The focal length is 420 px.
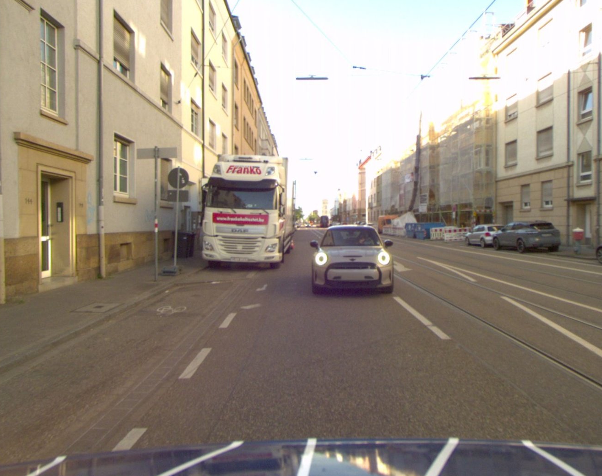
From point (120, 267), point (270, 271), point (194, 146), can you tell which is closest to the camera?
point (120, 267)

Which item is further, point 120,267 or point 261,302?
point 120,267

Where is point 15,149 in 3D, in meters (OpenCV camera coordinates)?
(-5.06, -1.57, 7.55)

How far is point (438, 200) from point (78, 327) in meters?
40.6

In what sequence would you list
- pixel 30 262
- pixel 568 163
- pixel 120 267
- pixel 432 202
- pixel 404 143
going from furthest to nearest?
pixel 404 143
pixel 432 202
pixel 568 163
pixel 120 267
pixel 30 262

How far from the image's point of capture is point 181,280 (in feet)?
37.4

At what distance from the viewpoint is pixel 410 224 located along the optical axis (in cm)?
4174

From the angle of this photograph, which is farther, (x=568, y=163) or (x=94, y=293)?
(x=568, y=163)

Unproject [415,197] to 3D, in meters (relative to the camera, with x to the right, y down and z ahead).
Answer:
(12.72, -4.44, 45.84)

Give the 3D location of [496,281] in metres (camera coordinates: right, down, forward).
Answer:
(5.20, 1.13, 10.99)

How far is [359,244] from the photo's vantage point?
10229 mm

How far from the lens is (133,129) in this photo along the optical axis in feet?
41.8

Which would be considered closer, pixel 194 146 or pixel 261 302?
pixel 261 302

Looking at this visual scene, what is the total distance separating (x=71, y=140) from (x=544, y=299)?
1070cm

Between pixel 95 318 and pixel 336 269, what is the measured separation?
14.1 feet

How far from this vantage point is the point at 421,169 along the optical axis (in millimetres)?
45728

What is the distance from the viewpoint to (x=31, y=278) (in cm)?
807

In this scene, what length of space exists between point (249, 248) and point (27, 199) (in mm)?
6111

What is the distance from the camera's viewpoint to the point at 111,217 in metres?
11.4

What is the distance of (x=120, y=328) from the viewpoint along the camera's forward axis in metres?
6.67

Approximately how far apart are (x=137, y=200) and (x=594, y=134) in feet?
72.1

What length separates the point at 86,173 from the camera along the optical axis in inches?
399

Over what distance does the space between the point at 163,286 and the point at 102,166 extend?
3.53m
